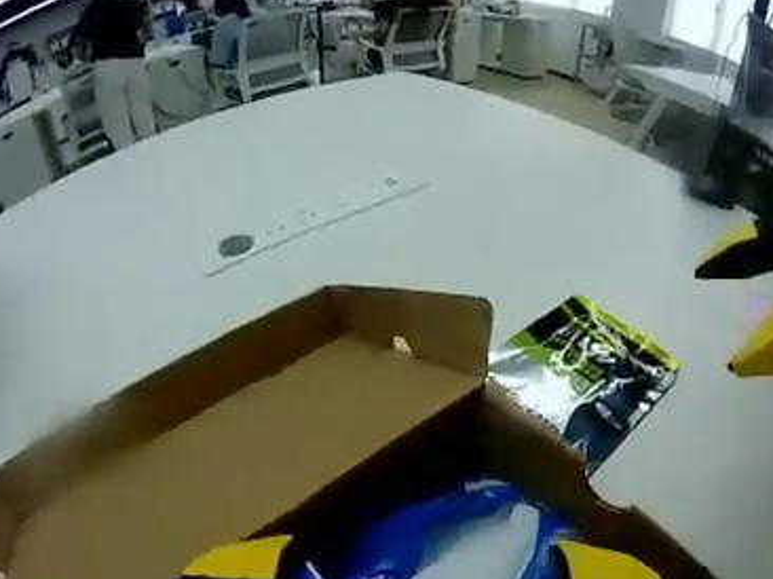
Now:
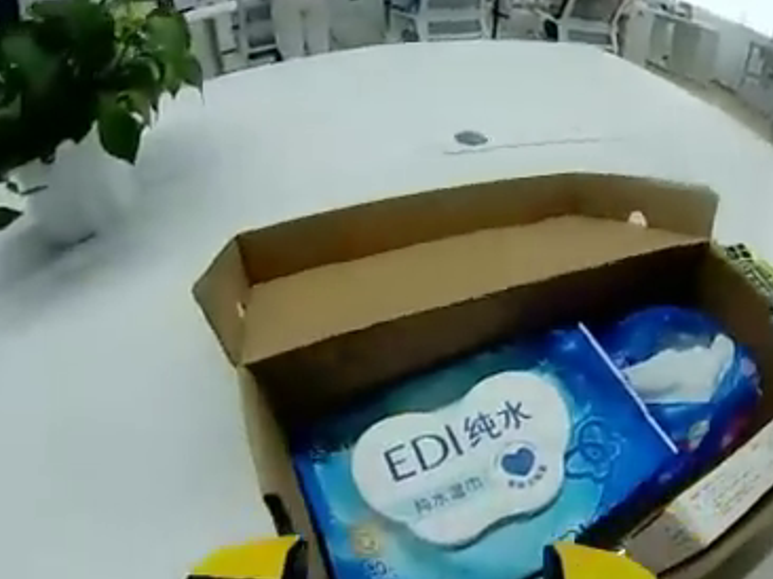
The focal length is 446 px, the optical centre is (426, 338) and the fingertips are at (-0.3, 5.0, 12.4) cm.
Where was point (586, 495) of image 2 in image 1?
out of view
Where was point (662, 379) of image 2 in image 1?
out of view
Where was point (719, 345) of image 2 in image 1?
[516, 525]
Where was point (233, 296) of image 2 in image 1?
out of view
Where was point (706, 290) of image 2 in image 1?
[494, 444]
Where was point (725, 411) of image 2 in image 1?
out of view
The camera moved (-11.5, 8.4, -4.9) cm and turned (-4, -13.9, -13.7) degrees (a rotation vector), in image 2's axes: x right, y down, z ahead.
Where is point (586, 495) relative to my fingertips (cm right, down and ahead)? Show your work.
Match in image 1: out of view, so can't triangulate
Depth ≈ 19.1 cm
Right of the camera ≈ 7.5 cm
Down from the camera ≈ 7.4 cm
From the fingertips = (right, down, depth) - fingertips = (7.5, 7.4, 19.1) - (-0.3, 5.0, 12.4) = (7.8, 2.4, 6.7) cm
Is that point where the fingertips would close? no
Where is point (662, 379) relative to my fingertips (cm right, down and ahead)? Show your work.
Match in image 1: out of view, so can't triangulate
Depth ≈ 22.0 cm
Right of the camera ≈ 13.0 cm
Down from the camera ≈ 2.2 cm
From the fingertips = (right, down, depth) - fingertips = (13.0, 2.2, 22.0) - (-0.3, 5.0, 12.4) = (13.3, -2.8, 9.6) cm
Is that point where the fingertips would close? no
